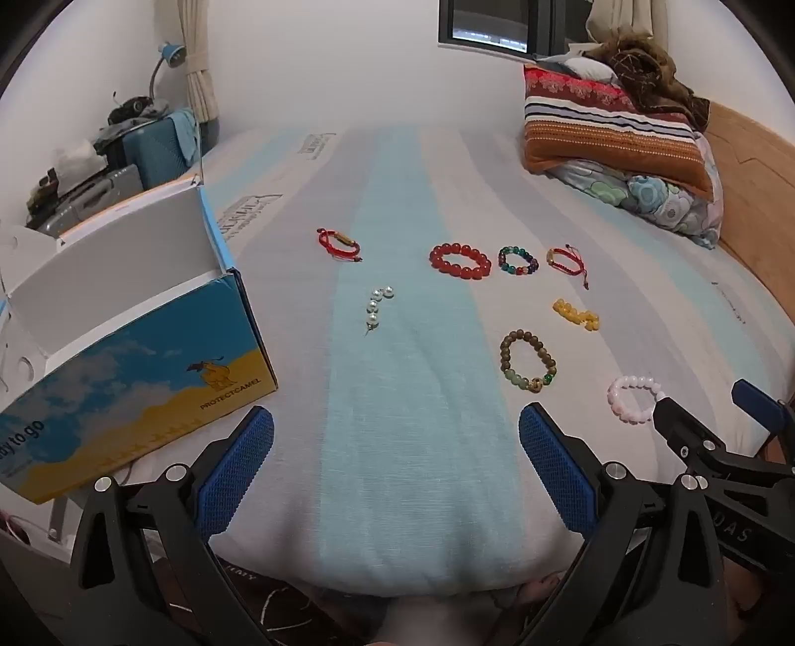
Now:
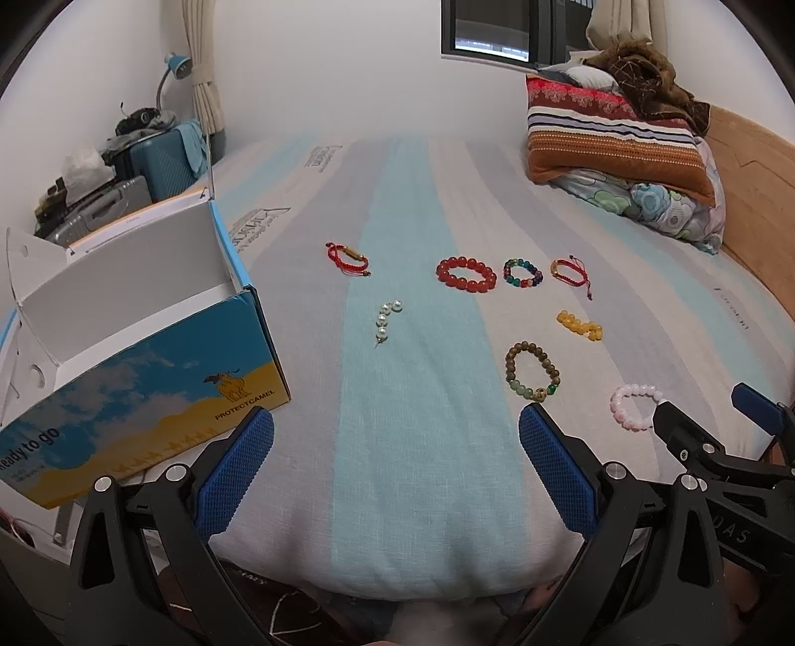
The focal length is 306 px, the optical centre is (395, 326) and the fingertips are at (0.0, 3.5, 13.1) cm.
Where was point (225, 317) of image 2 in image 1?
[207, 302]
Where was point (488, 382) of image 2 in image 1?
[481, 371]
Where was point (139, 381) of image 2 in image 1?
[120, 370]
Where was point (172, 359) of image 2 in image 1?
[153, 347]
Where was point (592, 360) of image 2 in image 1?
[589, 350]
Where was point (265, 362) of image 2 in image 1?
[250, 349]
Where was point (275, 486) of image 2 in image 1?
[261, 481]
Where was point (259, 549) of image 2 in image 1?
[248, 545]
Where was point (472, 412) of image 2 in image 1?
[464, 402]
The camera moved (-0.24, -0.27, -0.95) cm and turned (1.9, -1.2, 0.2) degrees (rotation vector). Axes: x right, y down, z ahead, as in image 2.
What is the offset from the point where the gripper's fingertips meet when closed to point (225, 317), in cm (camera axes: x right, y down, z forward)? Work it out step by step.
In image 1: (207, 302)
Lens distortion: too large to triangulate
Estimated depth: about 16.4 cm
Right of the camera: about -10.2 cm
Down from the camera: about -0.6 cm
Offset = (right, down, depth) - fingertips = (-10.2, -0.6, 16.4) - (0.0, 3.5, 13.1) = (-10.2, -4.1, 3.3) cm
Is that point where the fingertips would close? no
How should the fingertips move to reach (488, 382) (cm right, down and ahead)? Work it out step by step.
In image 1: (481, 371)
Lens distortion: small
Corrected for the turn = (481, 371) rotated by (-1.9, 1.2, -0.2) degrees = (489, 381)
Parallax in x = 489 - 488 = 1 px, too small to triangulate
Estimated depth: about 26.4 cm
Right of the camera: about 8.4 cm
Down from the camera: about 5.0 cm
Offset = (right, down, depth) - fingertips = (8.4, 5.0, 26.4) - (0.0, 3.5, 13.1) = (8.4, 1.5, 13.3) cm
Is that point where the fingertips would close? no
